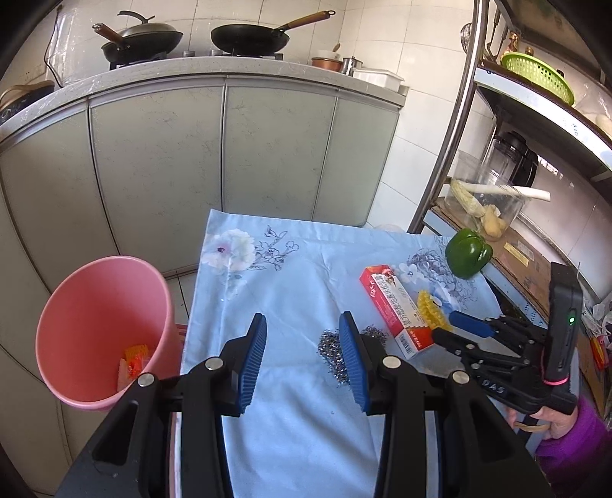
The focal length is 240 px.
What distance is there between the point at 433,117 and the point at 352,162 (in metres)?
0.424

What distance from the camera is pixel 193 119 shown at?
513 millimetres

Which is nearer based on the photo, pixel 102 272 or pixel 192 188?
pixel 102 272

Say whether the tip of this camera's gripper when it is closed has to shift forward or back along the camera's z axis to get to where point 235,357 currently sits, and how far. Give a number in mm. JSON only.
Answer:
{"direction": "back", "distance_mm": 47}

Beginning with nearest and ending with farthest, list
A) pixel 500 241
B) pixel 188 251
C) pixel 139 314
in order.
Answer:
pixel 139 314
pixel 500 241
pixel 188 251

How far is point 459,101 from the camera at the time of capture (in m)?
0.350

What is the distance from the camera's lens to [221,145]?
24.12 inches

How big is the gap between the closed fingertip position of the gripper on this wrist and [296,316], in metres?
0.143

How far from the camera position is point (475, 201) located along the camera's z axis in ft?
1.570

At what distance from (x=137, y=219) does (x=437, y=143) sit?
1143 millimetres

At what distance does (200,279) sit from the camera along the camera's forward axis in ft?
0.892

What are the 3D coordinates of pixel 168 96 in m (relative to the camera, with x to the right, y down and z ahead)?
(-0.355, -0.427, 0.426)

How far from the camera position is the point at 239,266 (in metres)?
0.307

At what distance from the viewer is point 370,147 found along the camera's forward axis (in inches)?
36.39

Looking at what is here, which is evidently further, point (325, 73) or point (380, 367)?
point (325, 73)

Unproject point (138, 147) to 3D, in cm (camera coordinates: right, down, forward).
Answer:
(-45.0, -30.6, 47.0)

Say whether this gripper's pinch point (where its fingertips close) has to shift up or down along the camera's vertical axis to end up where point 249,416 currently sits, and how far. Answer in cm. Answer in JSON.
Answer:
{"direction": "down", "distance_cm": 10.4}

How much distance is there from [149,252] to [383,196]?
3.516ft

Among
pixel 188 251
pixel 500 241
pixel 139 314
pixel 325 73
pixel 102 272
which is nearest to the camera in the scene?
pixel 102 272

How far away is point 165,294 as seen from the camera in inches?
9.40

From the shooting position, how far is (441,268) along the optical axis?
1.265ft

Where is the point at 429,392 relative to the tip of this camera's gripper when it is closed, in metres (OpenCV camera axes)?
(0.044, 0.012, -0.065)

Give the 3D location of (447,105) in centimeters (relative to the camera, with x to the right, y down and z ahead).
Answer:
(57.3, -61.9, 66.5)

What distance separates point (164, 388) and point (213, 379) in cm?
2.2

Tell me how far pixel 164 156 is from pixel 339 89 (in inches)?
24.11

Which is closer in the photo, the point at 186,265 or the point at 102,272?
the point at 102,272

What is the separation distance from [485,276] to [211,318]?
551 mm
